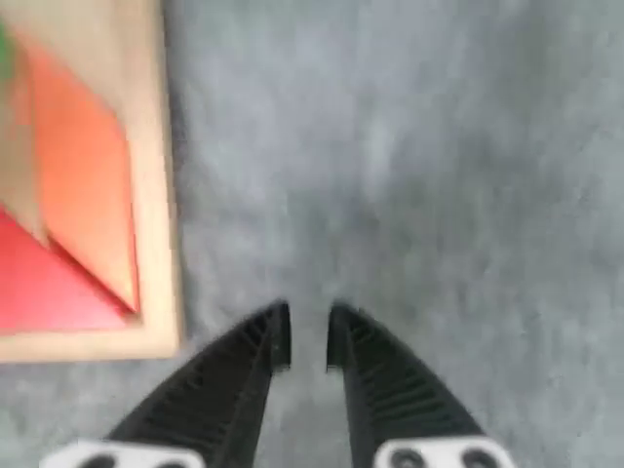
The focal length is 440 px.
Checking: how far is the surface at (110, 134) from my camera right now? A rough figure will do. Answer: About 118 mm from the camera.
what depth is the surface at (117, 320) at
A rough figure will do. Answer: Maybe 127 mm.
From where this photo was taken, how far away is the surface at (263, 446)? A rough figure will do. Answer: Approximately 143 mm.
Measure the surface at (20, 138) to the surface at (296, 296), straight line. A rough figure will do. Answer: 87 mm or so.
